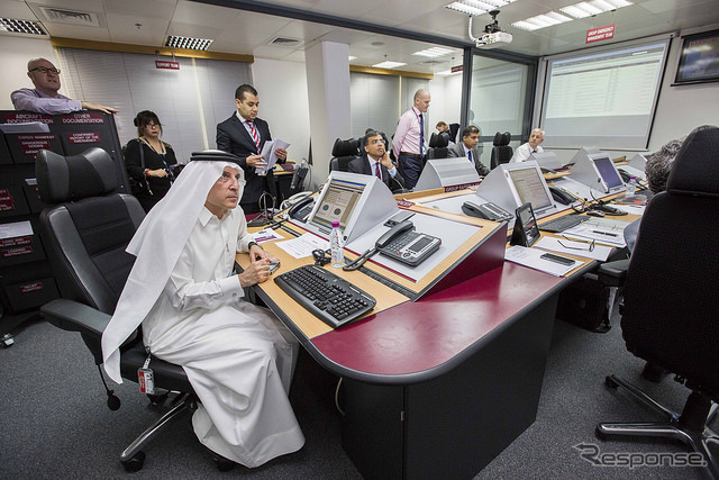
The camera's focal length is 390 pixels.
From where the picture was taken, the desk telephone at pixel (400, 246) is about one hundred sixty centimetres away.
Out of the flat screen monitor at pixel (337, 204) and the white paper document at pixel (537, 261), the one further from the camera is the flat screen monitor.
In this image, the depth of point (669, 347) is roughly one hundred forty centimetres.
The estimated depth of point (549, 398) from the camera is one hundred eighty-nine centimetres.
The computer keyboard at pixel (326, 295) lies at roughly one hundred thirty-three centimetres from the camera.
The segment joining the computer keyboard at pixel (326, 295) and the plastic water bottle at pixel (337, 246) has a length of thirty centimetres.
